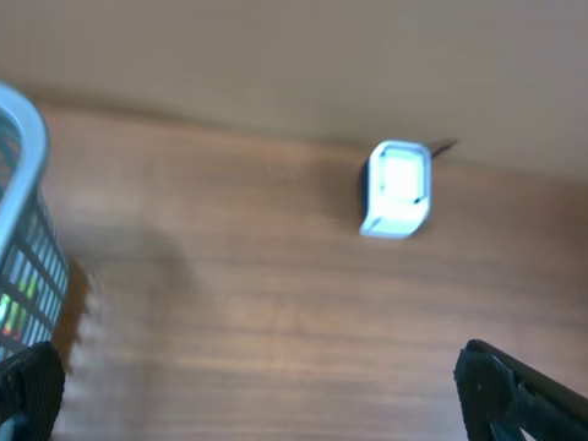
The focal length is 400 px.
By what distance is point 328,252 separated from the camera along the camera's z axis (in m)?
0.617

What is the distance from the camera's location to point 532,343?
24.55 inches

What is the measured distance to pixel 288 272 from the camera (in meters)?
0.587

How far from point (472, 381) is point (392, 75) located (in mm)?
544

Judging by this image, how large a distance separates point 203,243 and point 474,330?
423 mm

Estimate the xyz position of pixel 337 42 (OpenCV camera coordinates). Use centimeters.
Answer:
(5.5, -23.1, 52.0)

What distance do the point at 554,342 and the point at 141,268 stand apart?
0.627m

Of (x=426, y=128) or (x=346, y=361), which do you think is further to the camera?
(x=426, y=128)

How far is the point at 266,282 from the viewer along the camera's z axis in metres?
0.572

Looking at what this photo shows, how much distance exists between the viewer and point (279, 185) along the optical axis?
2.143 feet

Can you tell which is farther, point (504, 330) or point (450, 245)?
point (450, 245)

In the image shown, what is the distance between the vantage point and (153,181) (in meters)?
0.605

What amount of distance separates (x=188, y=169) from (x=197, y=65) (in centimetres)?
16.1

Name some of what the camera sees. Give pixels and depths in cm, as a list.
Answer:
- scanner (396, 189): 61.0 cm
- basket (5, 136): 32.3 cm

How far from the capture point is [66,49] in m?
0.523

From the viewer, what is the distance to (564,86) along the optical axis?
58.9 centimetres

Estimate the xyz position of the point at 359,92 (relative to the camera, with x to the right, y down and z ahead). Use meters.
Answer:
(0.096, -0.190, 0.599)

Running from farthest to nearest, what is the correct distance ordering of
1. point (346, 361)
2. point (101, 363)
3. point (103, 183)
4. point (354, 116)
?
point (354, 116) → point (103, 183) → point (346, 361) → point (101, 363)
